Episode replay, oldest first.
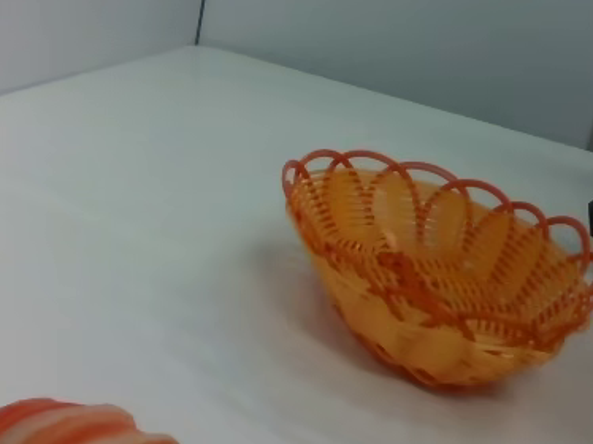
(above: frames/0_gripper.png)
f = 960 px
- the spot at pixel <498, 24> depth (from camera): 33.5 in
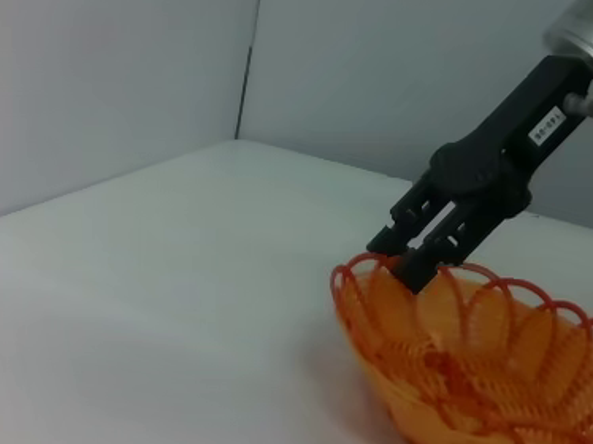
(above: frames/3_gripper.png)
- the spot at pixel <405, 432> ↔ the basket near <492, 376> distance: 3.5 in
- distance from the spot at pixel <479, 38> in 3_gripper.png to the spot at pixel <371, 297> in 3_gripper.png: 17.1 in
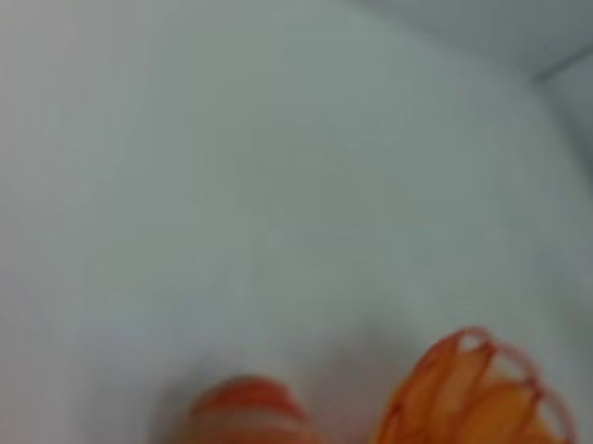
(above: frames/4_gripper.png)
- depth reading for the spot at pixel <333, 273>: 17.8 in
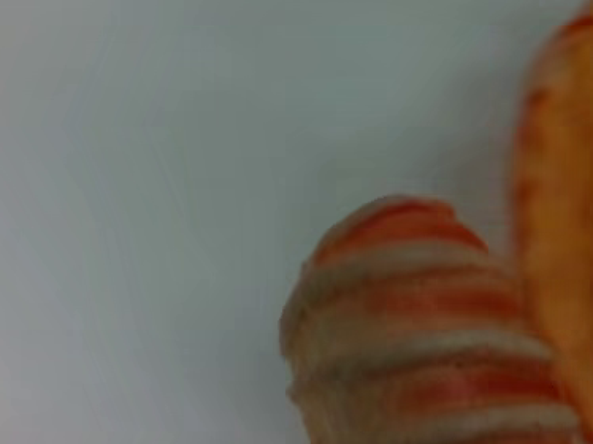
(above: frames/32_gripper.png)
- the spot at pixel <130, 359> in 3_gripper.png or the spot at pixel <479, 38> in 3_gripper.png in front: the spot at pixel <130, 359> in 3_gripper.png
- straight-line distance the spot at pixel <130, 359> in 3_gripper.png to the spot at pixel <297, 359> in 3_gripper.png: 3.5 in
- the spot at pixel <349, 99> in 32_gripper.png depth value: 14.1 in
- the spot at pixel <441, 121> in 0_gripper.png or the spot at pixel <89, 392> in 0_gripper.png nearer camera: the spot at pixel <89, 392> in 0_gripper.png
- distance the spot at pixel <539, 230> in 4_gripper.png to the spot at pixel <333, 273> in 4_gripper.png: 11.6 in
